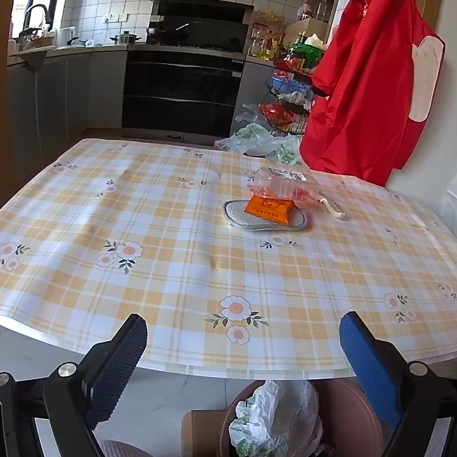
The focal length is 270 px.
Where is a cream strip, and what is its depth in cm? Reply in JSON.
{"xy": [331, 208], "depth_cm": 55.6}
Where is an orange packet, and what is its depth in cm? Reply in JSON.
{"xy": [270, 208], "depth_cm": 46.7}
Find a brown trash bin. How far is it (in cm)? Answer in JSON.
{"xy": [299, 442], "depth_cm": 30.5}
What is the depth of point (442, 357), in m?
0.306
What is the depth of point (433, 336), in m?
0.335
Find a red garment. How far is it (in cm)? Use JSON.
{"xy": [372, 77], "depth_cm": 55.3}
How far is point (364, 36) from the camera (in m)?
0.494
